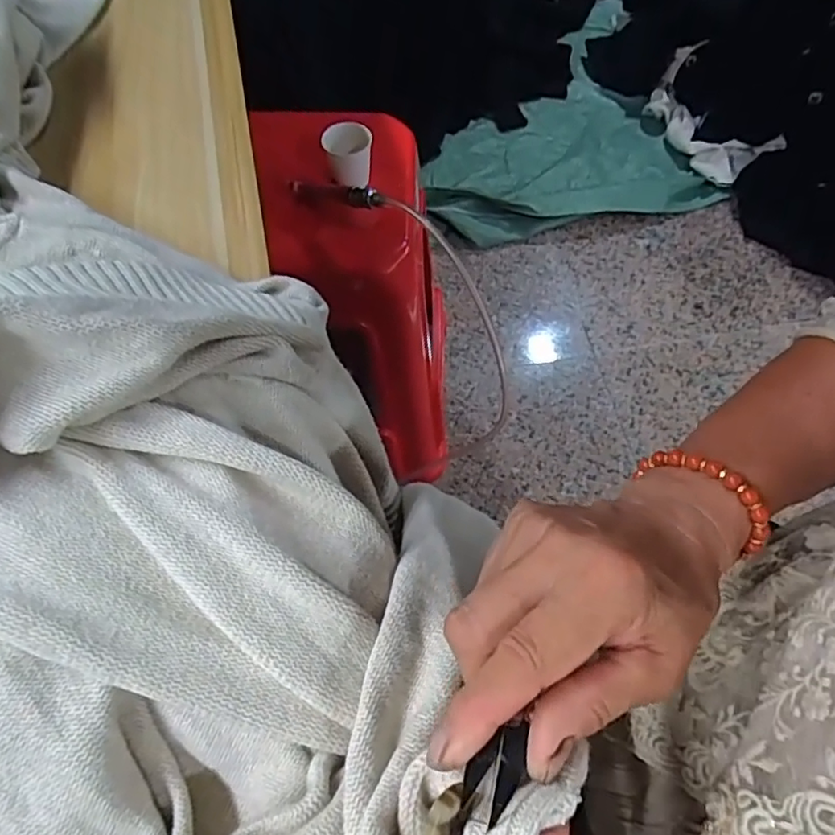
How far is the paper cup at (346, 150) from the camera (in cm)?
74.4
